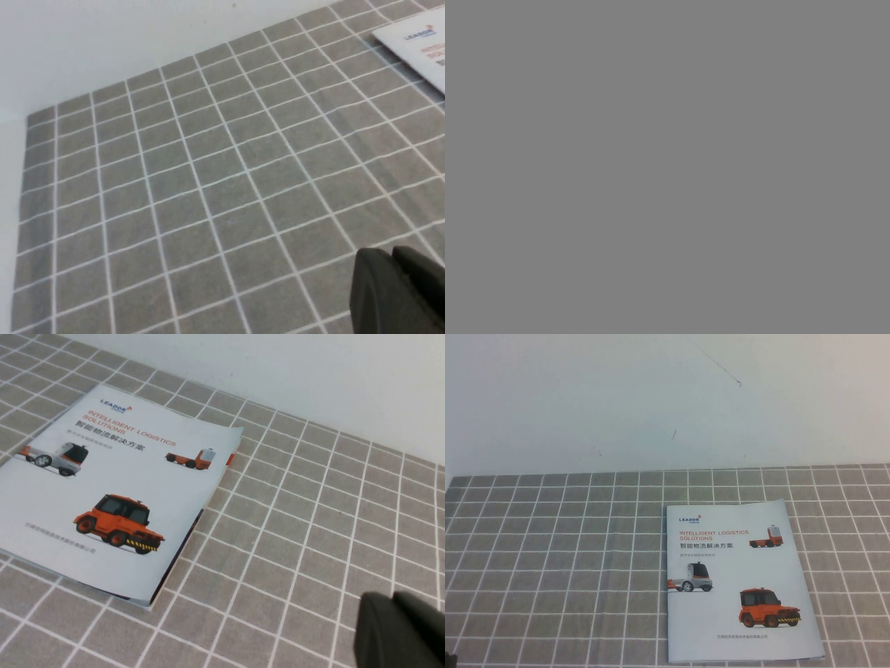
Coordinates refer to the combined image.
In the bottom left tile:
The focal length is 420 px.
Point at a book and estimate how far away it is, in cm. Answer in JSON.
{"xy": [118, 488], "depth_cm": 45.0}
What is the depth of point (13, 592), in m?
0.346
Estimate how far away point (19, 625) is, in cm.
32.9
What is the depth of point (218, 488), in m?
0.489
